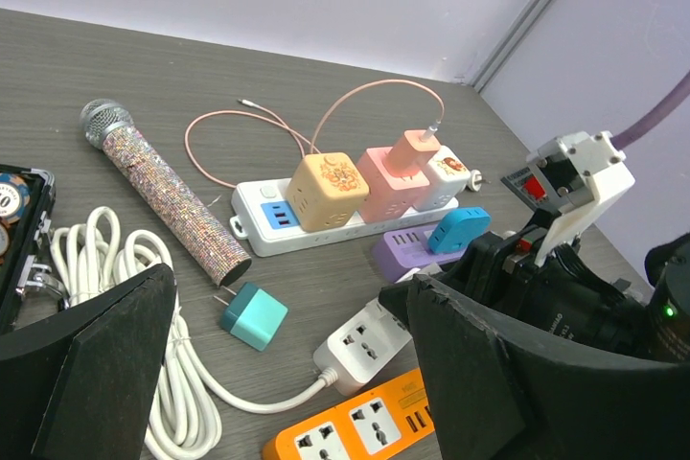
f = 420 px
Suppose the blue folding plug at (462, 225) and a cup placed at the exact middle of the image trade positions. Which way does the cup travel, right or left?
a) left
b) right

b

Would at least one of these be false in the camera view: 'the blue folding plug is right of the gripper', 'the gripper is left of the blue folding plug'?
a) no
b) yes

a

